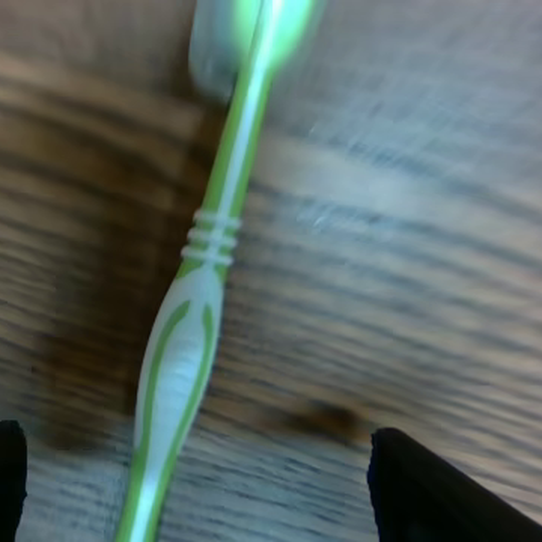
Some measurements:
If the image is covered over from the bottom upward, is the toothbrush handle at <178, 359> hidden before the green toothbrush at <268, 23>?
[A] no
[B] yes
[B] yes
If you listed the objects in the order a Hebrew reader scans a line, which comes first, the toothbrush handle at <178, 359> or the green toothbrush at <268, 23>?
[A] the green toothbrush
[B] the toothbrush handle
[A] the green toothbrush
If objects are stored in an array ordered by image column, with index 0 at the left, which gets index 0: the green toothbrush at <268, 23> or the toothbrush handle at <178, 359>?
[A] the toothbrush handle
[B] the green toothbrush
[A] the toothbrush handle
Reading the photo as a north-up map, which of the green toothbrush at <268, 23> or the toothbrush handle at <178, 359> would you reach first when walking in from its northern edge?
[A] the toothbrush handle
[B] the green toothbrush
[B] the green toothbrush
